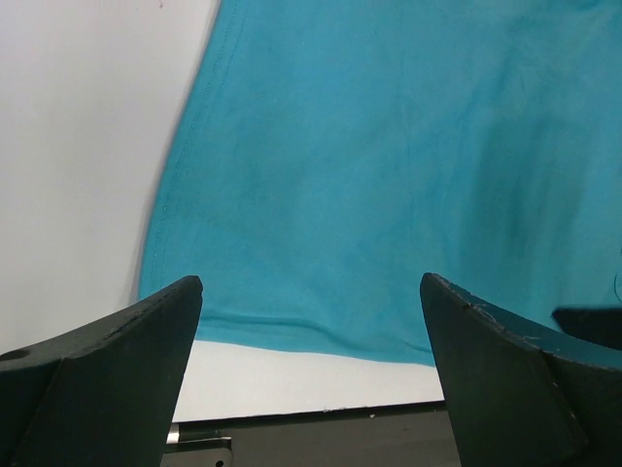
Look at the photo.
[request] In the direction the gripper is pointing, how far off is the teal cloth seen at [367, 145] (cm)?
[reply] 17.8 cm
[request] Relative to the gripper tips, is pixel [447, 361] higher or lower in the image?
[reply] lower
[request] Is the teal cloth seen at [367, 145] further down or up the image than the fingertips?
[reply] up
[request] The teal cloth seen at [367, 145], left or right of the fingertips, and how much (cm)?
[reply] right by 4.7 cm
